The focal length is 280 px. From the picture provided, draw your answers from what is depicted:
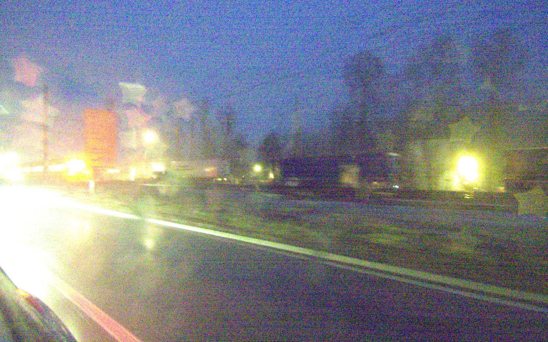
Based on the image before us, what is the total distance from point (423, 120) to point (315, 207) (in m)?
29.5

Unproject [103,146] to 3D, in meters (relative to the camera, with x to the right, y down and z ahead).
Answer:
(-10.32, -1.44, 17.69)

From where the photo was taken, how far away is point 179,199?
11.7 meters

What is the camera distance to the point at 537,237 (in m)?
5.27

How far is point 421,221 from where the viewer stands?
671cm

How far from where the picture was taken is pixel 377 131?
4446 centimetres

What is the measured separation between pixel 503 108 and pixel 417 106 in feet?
27.8

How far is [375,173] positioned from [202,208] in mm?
23206

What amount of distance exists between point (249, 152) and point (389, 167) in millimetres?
36677

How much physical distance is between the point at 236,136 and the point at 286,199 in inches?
1897

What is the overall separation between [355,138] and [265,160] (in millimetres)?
18278

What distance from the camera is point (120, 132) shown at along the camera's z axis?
18190 millimetres

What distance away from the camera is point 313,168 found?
3379 centimetres

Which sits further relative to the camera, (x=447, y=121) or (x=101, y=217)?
(x=447, y=121)

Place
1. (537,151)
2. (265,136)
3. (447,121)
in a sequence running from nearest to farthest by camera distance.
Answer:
(537,151) < (447,121) < (265,136)

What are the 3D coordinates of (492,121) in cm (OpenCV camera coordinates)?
(2376, -508, 3043)

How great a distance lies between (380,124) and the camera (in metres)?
39.2

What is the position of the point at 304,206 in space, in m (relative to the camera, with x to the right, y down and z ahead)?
(1.14, 1.17, 9.31)

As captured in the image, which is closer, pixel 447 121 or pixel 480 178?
pixel 480 178

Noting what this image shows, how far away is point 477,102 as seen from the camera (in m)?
30.9

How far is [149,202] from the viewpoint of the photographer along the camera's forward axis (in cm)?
1260

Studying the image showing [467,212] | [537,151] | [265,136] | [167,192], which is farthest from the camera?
[265,136]

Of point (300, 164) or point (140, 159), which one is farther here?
point (300, 164)
